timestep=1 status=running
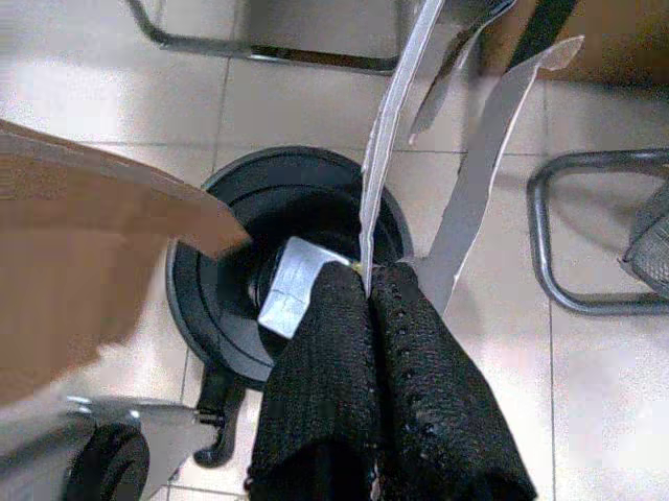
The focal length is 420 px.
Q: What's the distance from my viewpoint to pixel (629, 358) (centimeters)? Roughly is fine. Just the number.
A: 64
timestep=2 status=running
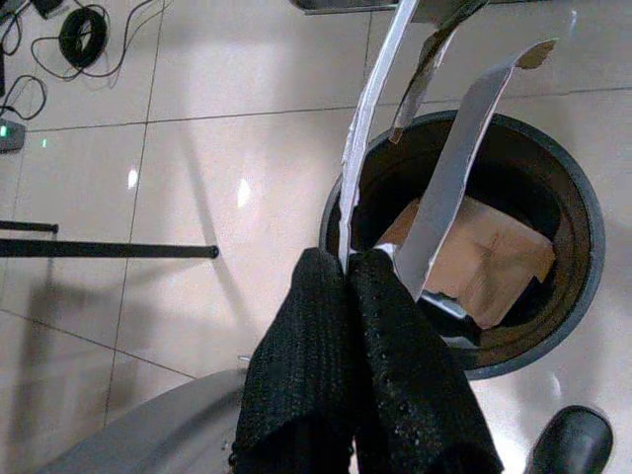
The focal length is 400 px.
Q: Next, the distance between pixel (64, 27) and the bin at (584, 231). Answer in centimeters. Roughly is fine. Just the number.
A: 127
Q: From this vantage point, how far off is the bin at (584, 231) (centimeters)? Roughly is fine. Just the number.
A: 36
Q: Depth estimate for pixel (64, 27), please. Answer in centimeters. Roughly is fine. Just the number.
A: 105
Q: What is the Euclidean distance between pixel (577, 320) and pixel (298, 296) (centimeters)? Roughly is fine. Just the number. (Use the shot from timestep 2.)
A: 34
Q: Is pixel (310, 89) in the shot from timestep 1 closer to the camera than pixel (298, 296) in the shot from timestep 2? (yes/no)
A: no
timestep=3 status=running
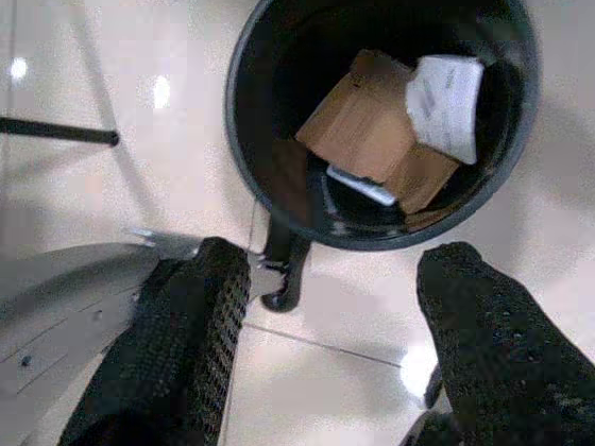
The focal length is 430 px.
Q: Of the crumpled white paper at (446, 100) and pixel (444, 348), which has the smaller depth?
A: pixel (444, 348)
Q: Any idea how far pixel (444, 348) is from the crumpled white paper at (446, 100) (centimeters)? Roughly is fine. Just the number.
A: 43
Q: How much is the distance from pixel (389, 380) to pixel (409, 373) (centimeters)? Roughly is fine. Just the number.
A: 3
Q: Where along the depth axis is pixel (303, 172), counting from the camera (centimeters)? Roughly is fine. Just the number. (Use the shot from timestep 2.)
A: 73
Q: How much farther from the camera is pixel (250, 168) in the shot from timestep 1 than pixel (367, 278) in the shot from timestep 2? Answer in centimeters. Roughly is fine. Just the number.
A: 40
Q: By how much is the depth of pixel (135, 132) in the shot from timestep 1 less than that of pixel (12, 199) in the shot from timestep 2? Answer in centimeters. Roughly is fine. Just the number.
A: 41
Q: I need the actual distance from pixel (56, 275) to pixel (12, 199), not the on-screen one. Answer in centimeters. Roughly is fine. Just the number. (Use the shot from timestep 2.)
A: 31
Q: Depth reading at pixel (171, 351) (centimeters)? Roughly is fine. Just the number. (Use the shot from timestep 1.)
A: 68
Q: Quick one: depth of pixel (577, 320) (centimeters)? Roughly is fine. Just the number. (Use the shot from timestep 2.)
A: 33
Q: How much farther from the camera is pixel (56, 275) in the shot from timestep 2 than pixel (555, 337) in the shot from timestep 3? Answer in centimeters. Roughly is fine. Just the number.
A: 98
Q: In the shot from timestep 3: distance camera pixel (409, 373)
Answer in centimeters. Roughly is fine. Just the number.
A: 60
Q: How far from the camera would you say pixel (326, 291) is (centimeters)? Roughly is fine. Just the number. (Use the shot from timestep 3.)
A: 61
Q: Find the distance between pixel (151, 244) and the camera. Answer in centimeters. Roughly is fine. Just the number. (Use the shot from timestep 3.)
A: 33
